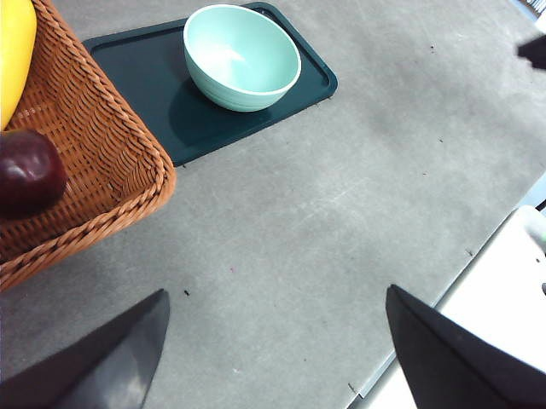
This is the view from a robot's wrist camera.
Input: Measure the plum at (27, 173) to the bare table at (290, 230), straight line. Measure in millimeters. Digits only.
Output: 220
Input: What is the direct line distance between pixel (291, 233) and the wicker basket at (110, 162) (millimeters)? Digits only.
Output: 174
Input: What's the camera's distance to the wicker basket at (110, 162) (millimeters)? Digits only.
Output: 322
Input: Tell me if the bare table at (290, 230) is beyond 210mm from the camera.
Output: Yes.
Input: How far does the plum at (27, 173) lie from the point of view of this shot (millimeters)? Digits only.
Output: 253
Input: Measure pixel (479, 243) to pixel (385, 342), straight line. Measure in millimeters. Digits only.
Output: 191
